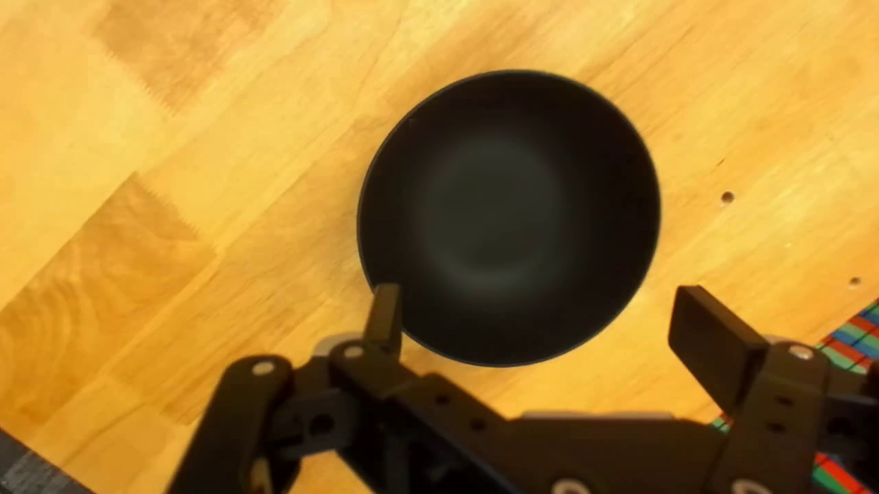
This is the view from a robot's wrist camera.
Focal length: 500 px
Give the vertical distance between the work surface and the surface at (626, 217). ~3.8 cm
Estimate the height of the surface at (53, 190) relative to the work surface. ~0.0 cm
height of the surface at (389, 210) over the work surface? ~2.6 cm
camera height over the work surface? ~35.3 cm
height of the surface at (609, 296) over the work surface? ~4.8 cm
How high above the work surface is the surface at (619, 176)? ~3.5 cm
